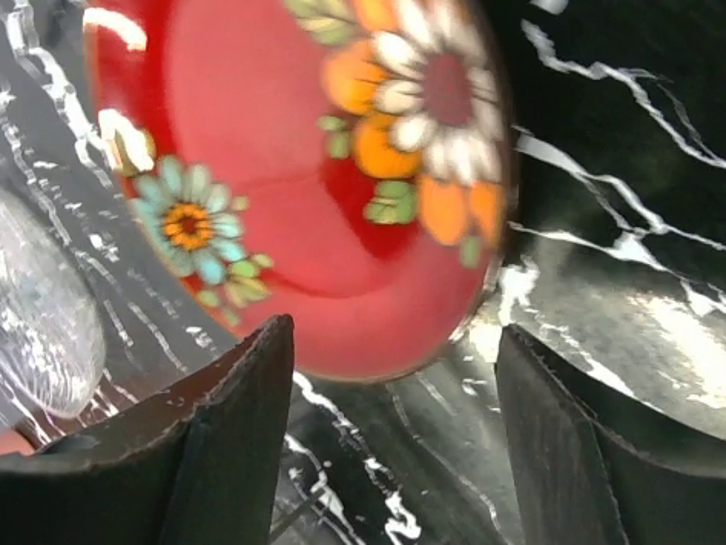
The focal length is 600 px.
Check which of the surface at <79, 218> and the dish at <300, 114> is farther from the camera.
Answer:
the surface at <79, 218>
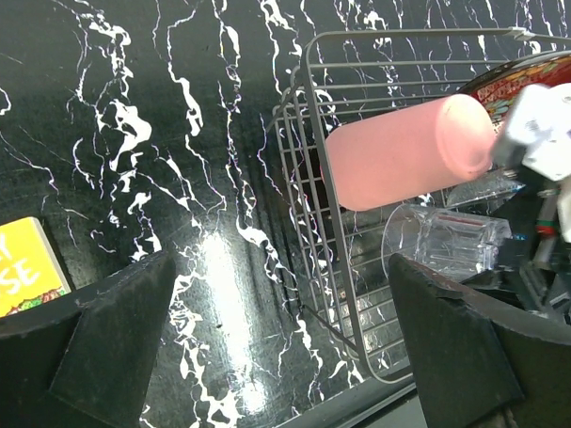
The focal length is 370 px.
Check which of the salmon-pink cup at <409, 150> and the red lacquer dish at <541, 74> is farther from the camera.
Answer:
the red lacquer dish
